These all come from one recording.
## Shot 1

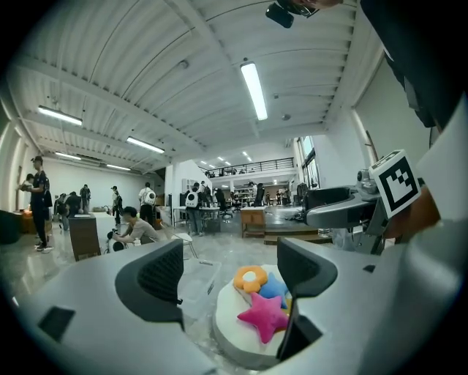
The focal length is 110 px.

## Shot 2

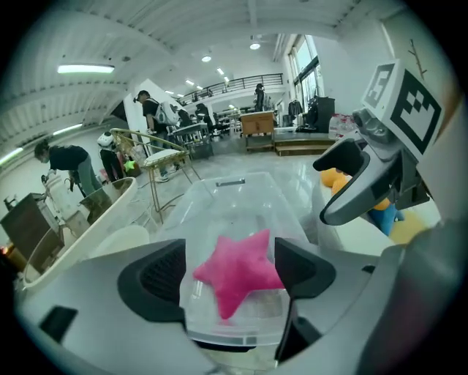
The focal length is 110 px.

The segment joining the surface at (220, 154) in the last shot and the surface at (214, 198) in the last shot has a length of 2.18 m.
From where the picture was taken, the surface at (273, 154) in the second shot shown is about 1.93 m away.
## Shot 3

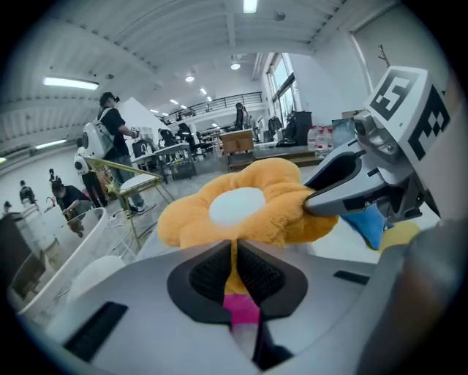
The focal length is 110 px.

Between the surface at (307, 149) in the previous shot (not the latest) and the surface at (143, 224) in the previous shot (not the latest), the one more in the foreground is the surface at (143, 224) in the previous shot (not the latest).
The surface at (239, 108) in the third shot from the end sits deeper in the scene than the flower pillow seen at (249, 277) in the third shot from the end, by 1.30 m.
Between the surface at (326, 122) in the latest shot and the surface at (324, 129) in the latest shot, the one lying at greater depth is the surface at (326, 122) in the latest shot.
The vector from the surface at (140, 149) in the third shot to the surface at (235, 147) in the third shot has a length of 2.69 m.
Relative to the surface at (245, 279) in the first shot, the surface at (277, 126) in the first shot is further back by 2.05 m.
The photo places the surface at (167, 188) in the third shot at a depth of 2.13 m.
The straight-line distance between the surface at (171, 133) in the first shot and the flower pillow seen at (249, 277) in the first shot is 3.23 m.
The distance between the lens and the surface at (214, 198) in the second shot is 0.66 m.
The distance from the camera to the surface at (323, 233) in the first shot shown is 1.85 m.
